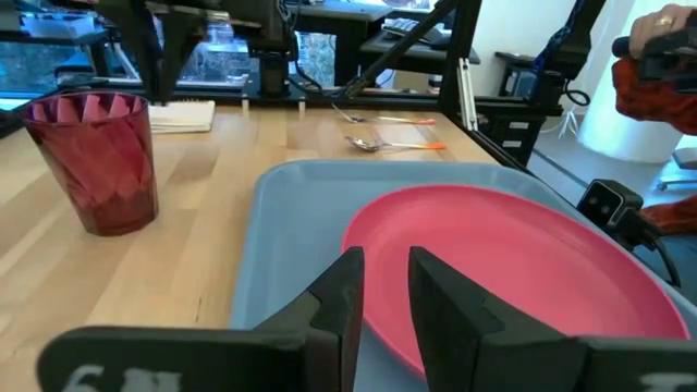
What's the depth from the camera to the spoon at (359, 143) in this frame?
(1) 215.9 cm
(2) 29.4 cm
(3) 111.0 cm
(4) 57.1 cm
(4)
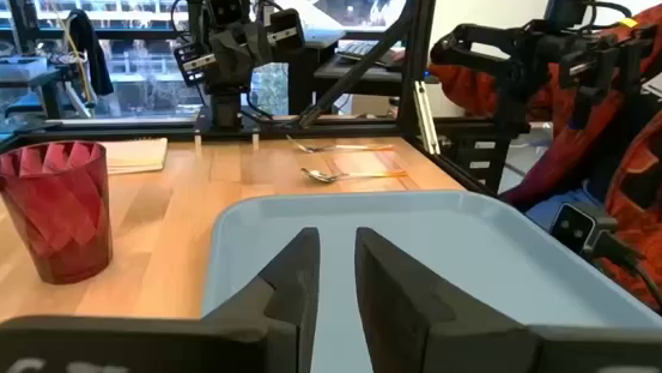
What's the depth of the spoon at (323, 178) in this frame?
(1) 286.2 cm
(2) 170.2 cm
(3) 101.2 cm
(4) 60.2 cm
(4)
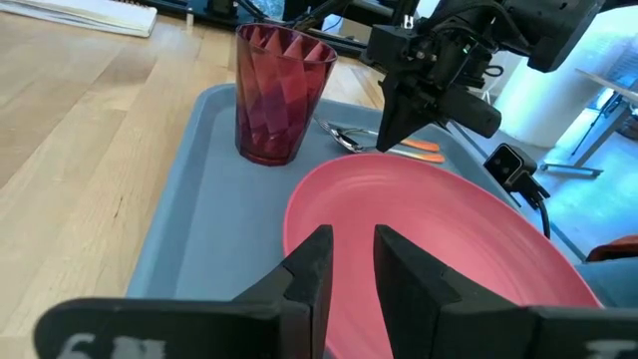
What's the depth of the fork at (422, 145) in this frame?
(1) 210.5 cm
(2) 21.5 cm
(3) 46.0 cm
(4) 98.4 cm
(3)
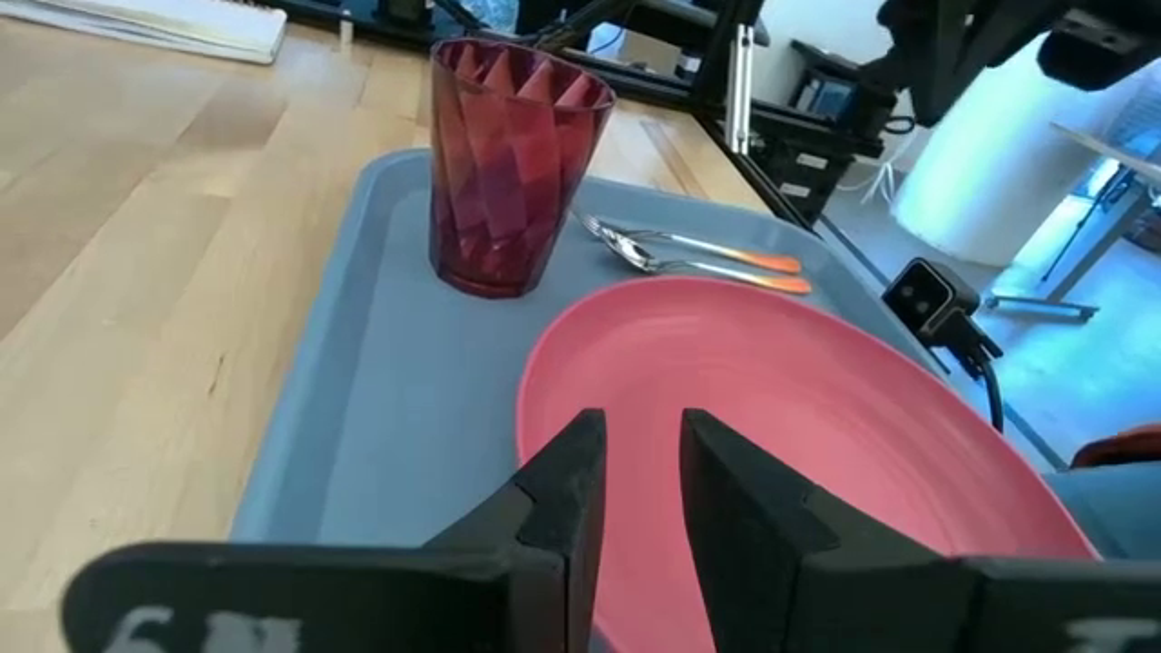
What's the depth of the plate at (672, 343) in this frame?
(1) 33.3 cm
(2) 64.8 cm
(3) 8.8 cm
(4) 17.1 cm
(1)
